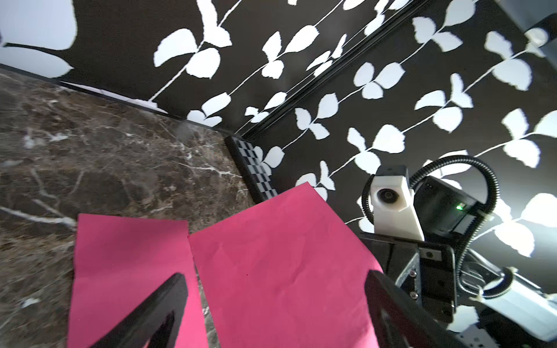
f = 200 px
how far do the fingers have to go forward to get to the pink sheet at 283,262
51 mm.
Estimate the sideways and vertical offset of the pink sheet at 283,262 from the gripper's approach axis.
8 mm to the right and 52 mm down.
